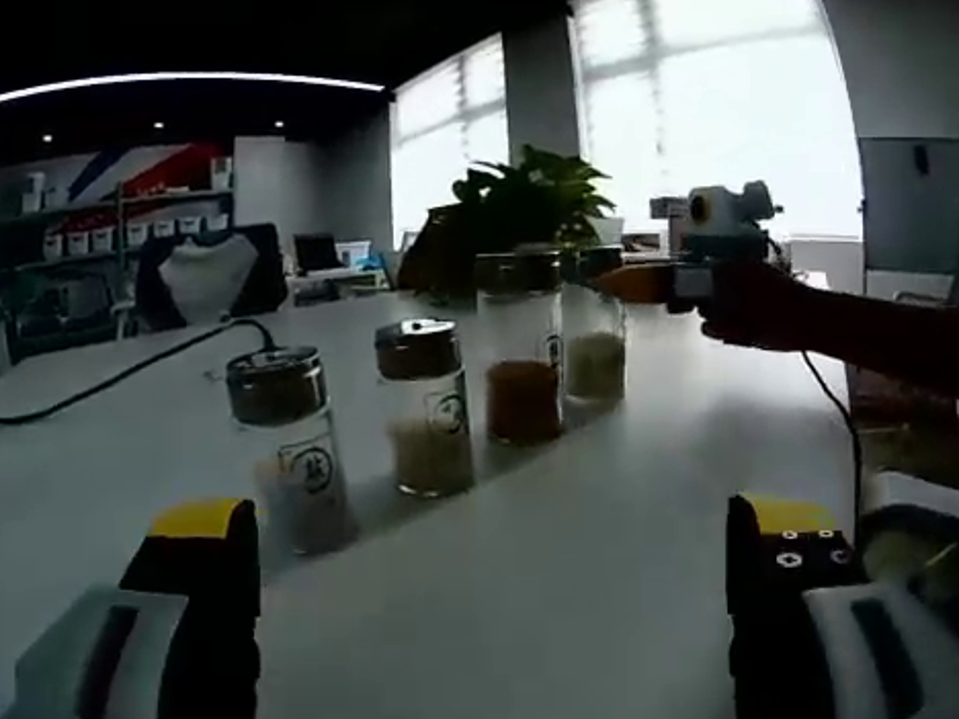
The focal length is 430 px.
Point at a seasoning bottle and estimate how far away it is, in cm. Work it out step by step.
Location: (421, 363)
Edges: (388, 413), (465, 402)
Apparent span = √((465 - 388)² + (413 - 402)²) = 78 px
Actual span ≈ 3.9 cm
Distance from the camera = focal length × actual span / apparent span = 430 × 3.9 / 78 = 21.5 cm
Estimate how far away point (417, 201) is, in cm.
397.0
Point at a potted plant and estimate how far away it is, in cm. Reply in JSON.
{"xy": [544, 203], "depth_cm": 93.7}
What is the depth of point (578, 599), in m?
0.132
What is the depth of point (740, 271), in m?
0.300
